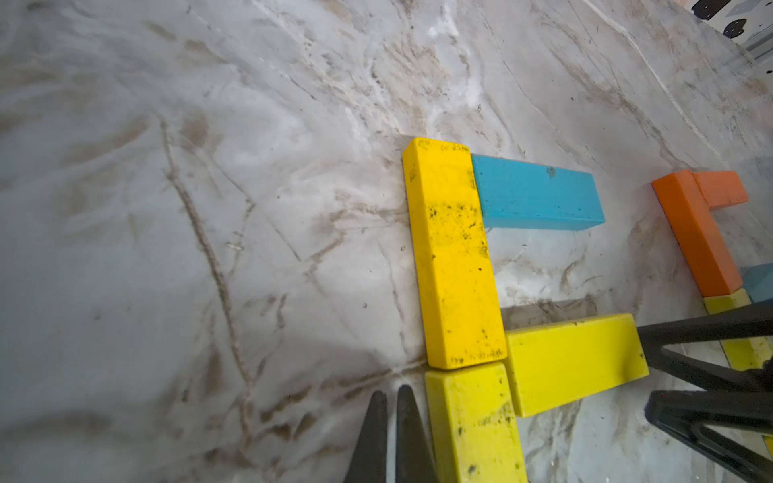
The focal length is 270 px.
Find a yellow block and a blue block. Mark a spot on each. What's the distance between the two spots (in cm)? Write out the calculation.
Yellow block: at (457, 289), depth ≈ 10.6 cm
Blue block: at (530, 195), depth ≈ 13.6 cm
Difference in the image plane ≈ 6.0 cm
Depth difference = 13.6 − 10.6 = 3.0 cm
Straight-line distance = √(difference in the image plane² + depth difference²) = √(6.0² + 3.0²) = 6.7 cm
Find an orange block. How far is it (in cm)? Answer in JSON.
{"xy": [685, 207], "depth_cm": 20.2}
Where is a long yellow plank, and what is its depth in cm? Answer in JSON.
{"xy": [570, 359], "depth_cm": 11.9}
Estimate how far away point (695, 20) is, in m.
0.37
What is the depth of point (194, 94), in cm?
10.1
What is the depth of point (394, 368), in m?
0.10
